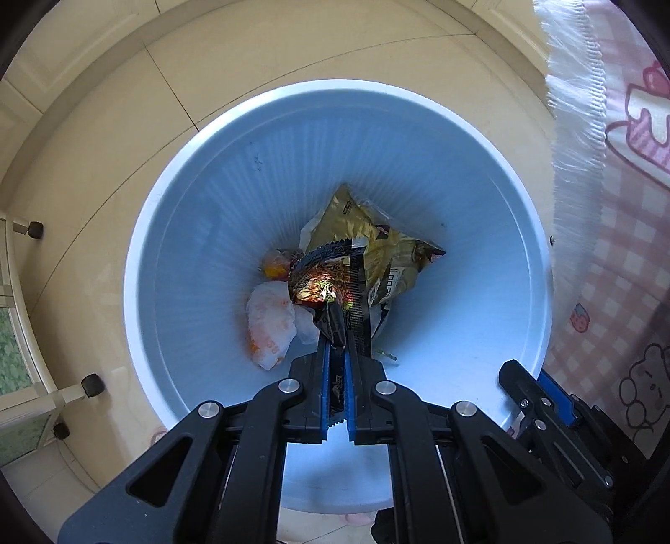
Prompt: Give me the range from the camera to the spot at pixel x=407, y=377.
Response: Approximately 20.2cm.

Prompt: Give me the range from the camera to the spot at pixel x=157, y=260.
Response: Approximately 12.0cm.

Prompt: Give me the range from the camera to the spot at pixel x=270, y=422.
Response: Approximately 5.7cm.

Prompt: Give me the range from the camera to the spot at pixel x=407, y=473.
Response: Approximately 4.0cm.

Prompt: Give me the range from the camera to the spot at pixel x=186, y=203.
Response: Approximately 12.4cm.

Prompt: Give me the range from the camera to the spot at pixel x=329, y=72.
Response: Approximately 35.6cm.

